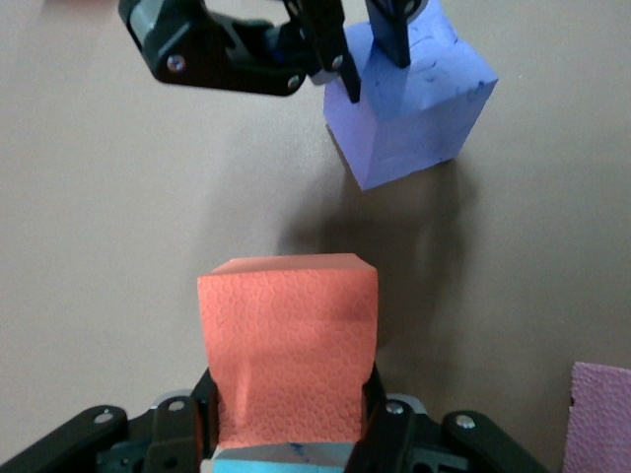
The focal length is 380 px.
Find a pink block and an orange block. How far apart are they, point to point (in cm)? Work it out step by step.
Pink block: at (598, 431), depth ≈ 16.5 cm
Orange block: at (290, 320), depth ≈ 12.2 cm
Gap across the image ≈ 14.3 cm
Depth gap = 16.5 - 12.2 = 4.3 cm
Straight-line distance = sqrt(gap across the image^2 + depth gap^2) = sqrt(14.3^2 + 4.3^2) = 14.9 cm
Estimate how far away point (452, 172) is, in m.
0.225
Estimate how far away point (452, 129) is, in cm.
19.0
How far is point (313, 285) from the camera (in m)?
0.122
